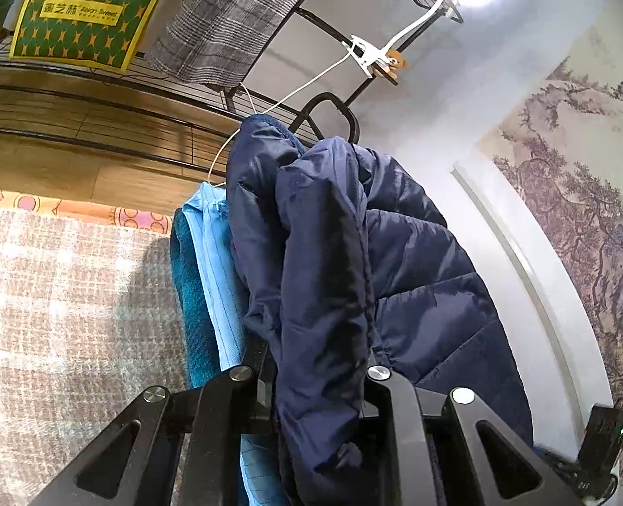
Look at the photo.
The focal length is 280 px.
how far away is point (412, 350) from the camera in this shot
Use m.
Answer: 0.151 m
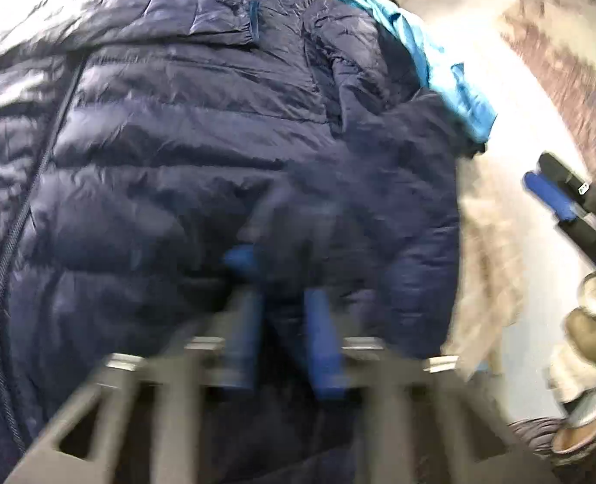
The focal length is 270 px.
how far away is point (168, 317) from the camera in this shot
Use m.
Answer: 0.101 m
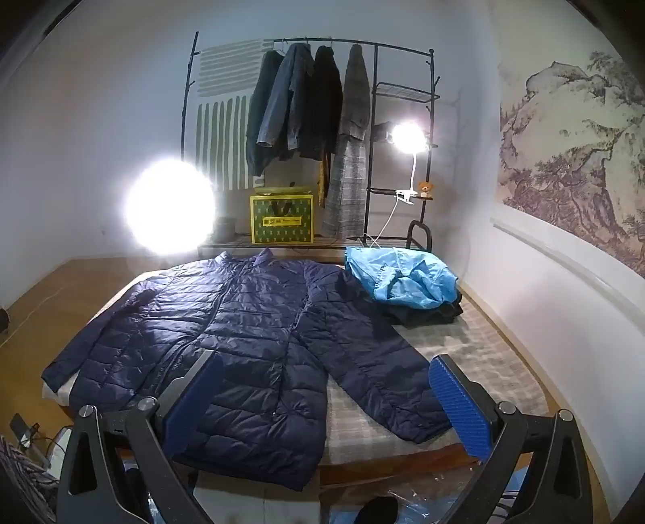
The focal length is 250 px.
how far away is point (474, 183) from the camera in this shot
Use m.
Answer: 1.313 m
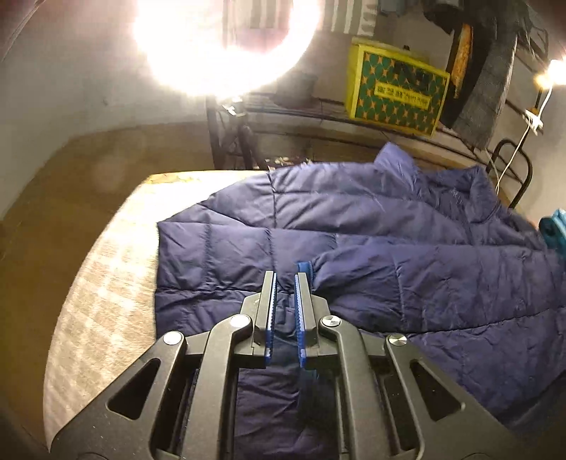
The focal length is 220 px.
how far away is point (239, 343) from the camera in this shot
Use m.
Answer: 0.071 m
